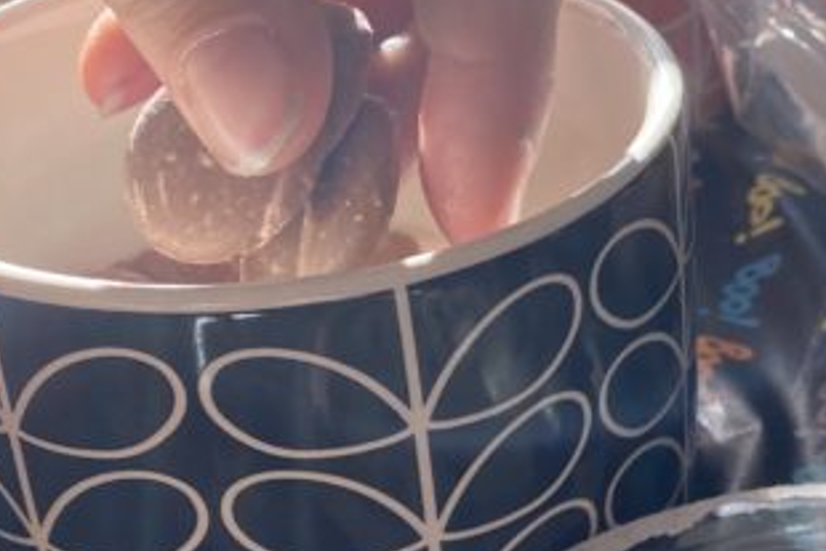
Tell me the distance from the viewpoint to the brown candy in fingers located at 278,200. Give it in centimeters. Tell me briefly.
About 36.3 cm.
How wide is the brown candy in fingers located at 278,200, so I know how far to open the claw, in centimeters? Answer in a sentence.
I'd estimate 3.0 cm.
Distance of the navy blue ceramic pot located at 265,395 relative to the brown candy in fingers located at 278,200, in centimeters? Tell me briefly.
Somewhere around 3.0 cm.
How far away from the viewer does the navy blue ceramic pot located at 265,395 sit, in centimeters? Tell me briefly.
Depth: 34.3 cm.
